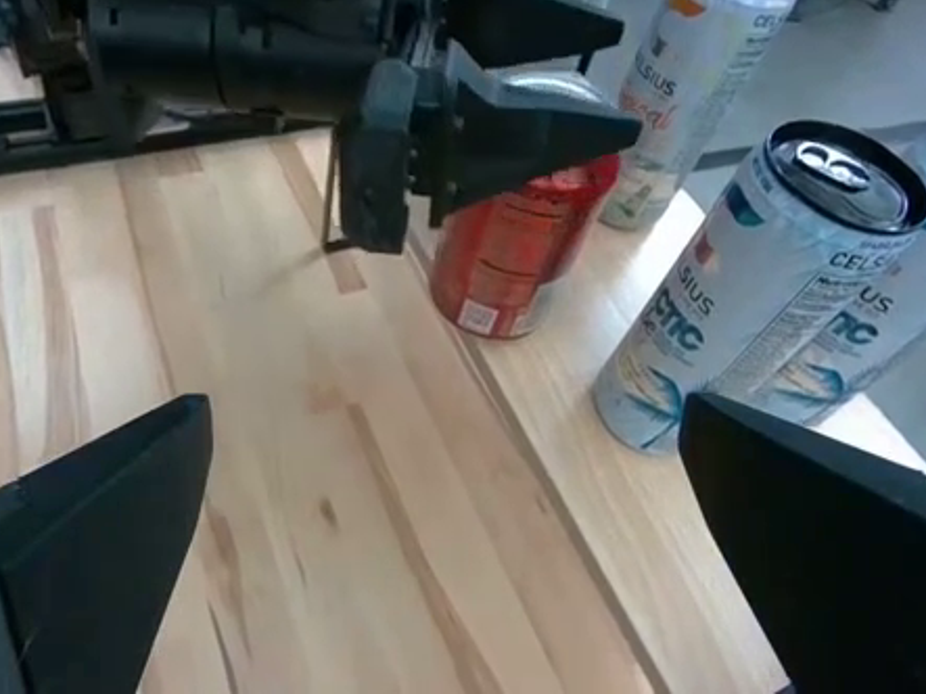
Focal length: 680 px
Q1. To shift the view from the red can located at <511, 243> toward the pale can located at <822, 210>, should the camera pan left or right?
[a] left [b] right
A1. b

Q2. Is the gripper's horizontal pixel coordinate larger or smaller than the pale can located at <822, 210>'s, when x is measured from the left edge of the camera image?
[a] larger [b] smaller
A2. b

